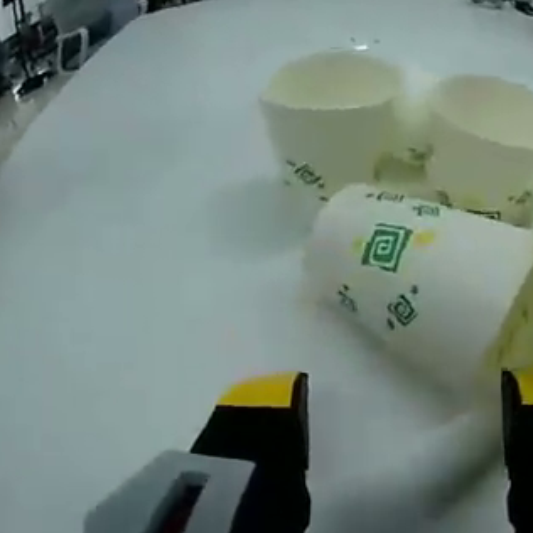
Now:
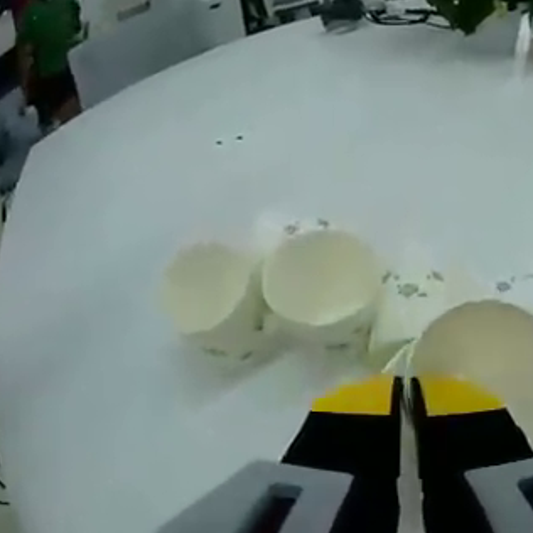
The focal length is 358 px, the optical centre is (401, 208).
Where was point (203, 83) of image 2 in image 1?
[338, 3]
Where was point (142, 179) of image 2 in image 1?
[255, 49]
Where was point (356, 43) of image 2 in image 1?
[500, 19]
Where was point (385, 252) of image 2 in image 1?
hidden
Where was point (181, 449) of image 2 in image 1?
[180, 308]
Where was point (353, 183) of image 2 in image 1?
hidden
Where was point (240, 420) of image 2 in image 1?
[289, 294]
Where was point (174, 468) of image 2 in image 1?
[157, 330]
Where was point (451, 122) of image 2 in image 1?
out of view
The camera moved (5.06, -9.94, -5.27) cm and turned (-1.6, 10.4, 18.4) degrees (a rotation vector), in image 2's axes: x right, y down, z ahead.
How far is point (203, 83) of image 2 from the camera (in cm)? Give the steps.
Match in image 1: (338, 3)
Lens distortion: too large to triangulate
Depth by eye ~ 66.7 cm
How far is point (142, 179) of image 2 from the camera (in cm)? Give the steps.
Match in image 1: (255, 49)
Lens distortion: too large to triangulate
Depth by eye ~ 42.4 cm
